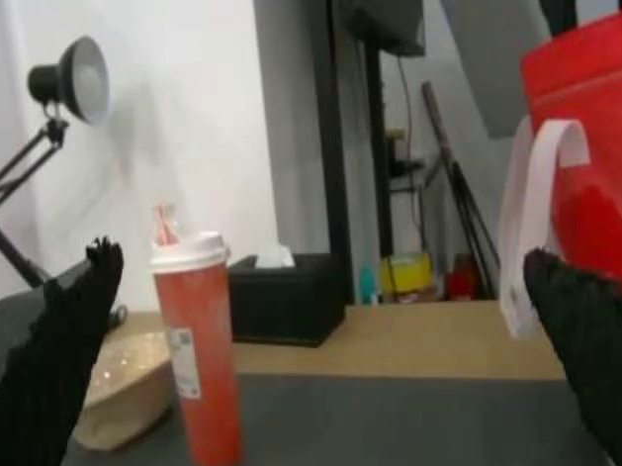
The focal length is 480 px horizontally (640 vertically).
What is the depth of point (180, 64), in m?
1.037
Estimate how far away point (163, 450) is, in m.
0.580
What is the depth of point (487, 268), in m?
2.743
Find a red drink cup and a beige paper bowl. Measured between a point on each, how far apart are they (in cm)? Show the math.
Red drink cup: pixel (190, 272), depth ≈ 48.4 cm
Beige paper bowl: pixel (131, 393), depth ≈ 57.7 cm
Offset in the image plane ≈ 14.2 cm
Depth offset = 57.7 - 48.4 = 9.3 cm
Total distance = sqrt(offset in the image plane^2 + depth offset^2) = sqrt(14.2^2 + 9.3^2) = 17.0 cm
